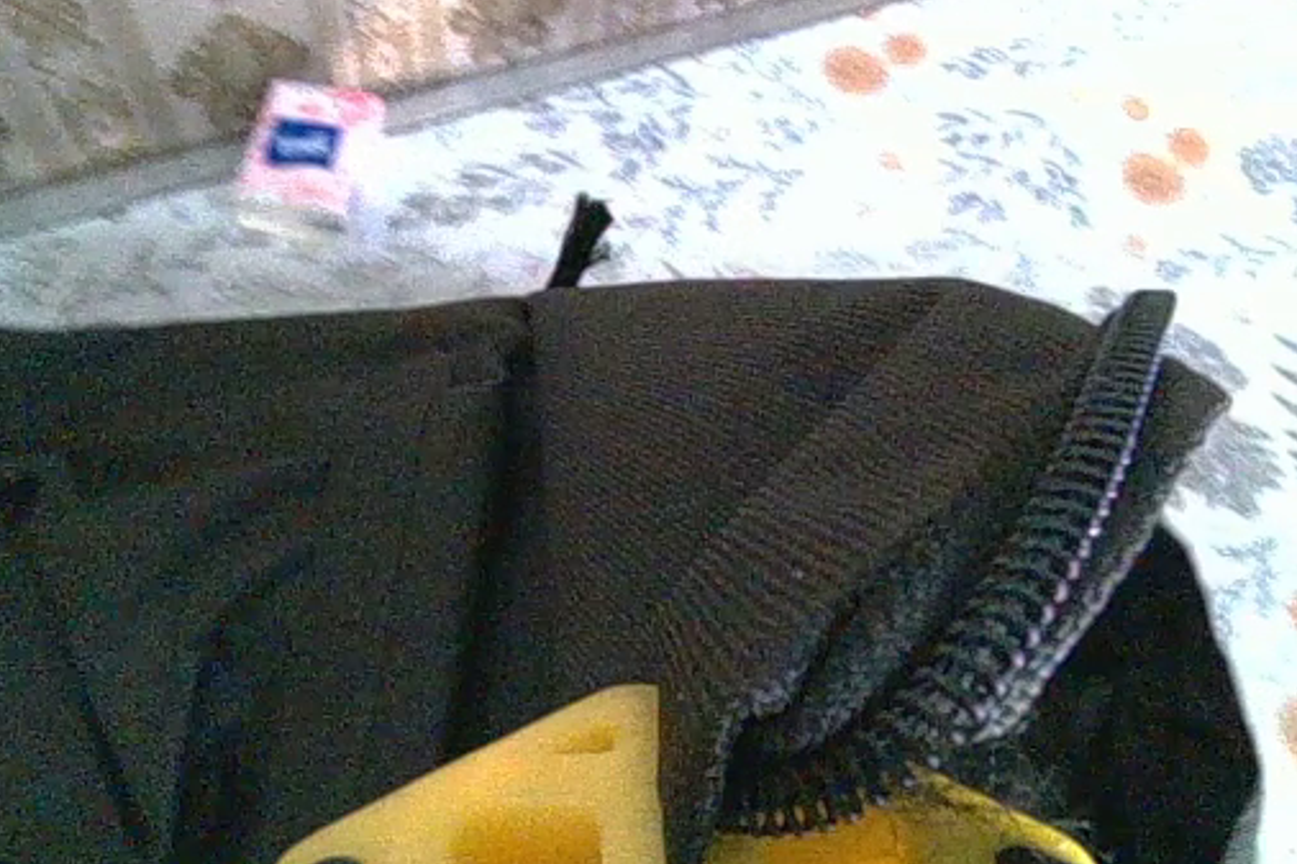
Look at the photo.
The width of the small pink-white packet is 0.054 m.
